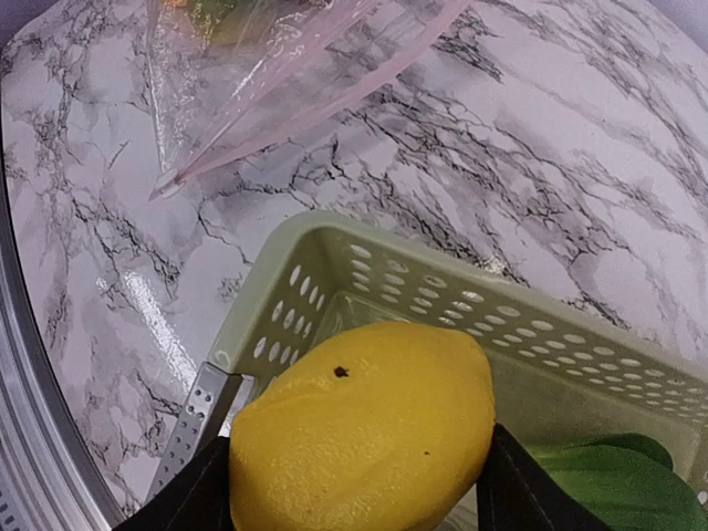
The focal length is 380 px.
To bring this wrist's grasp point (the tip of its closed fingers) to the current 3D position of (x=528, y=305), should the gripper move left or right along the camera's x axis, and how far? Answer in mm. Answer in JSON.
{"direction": "right", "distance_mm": 60}

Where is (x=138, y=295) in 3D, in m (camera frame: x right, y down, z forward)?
(-0.129, 0.021, 0.214)

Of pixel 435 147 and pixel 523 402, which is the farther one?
pixel 435 147

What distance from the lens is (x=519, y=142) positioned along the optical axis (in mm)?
229

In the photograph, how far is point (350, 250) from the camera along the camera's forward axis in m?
0.141

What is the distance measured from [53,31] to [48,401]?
17.76 inches

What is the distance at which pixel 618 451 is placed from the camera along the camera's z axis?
151 millimetres

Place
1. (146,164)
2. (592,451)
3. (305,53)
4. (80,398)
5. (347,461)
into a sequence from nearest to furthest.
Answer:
(347,461)
(592,451)
(80,398)
(146,164)
(305,53)

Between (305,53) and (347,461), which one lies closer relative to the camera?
(347,461)

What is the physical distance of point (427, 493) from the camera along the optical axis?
69 millimetres

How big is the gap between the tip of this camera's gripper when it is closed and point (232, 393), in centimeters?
5.0

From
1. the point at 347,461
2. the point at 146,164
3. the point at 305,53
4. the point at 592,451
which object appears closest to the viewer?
the point at 347,461

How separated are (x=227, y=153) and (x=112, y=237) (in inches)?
3.89

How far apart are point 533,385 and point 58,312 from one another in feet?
1.007

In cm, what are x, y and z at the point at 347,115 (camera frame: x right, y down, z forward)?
(0.2, -9.8, 24.2)

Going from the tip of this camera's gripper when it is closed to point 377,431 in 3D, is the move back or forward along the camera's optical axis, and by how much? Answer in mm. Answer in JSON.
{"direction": "back", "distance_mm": 23}

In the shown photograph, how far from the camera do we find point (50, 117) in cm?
27.3

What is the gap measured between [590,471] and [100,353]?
0.971ft

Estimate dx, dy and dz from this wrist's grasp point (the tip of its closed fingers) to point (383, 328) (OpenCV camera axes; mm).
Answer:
(9, -35, 3)

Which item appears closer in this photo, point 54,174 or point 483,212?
point 483,212

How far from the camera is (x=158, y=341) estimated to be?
0.205 meters

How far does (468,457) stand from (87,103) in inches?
14.88

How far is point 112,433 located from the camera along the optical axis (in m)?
0.189

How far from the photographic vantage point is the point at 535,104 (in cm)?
23.8

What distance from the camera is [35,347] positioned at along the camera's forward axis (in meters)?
0.208

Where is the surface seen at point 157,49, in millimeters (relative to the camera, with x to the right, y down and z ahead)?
(-172, -195, 283)

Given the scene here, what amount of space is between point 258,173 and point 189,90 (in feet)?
0.351
